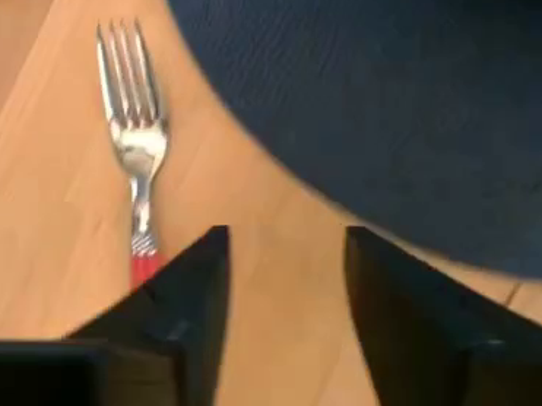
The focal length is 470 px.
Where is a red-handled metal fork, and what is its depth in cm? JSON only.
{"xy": [133, 138], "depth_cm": 21.1}
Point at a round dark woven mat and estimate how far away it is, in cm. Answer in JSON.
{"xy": [459, 59], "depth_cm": 19.7}
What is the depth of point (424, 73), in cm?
19.8
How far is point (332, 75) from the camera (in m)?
0.203
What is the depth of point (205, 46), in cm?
21.2
